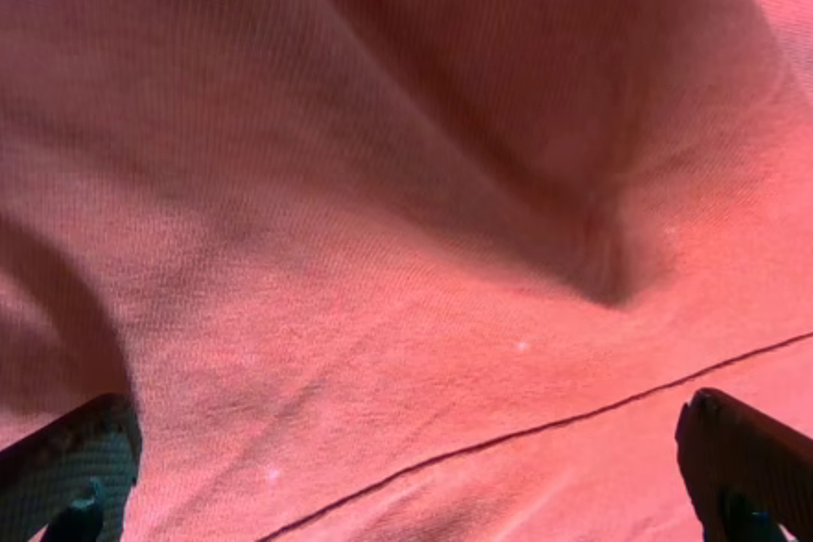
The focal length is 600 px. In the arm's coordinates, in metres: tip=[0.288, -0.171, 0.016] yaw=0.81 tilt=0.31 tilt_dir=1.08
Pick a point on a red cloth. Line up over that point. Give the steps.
Red cloth: at (338, 161)
Where the gripper would land: (370, 345)
Gap right in the picture ≈ -0.005 m
Gap up in the picture ≈ 0.038 m
Picture right, in the arm's axes = (cos(yaw), sin(yaw)) = (cos(0.81), sin(0.81)) = (0.689, 0.724)
Picture up, in the arm's axes = (-sin(yaw), cos(yaw)) = (-0.724, 0.689)
Move = gap right × picture right + gap up × picture up = -0.005 × (0.689, 0.724) + 0.038 × (-0.724, 0.689) = (-0.031, 0.023) m
Goal = tip + move = (0.288, -0.171) + (-0.031, 0.023) = (0.257, -0.148) m
Distance to move = √((-0.031)² + 0.023²) = 0.039 m
Lined up to begin with (within 0.02 m)? 0.039 ≥ 0.02, so no
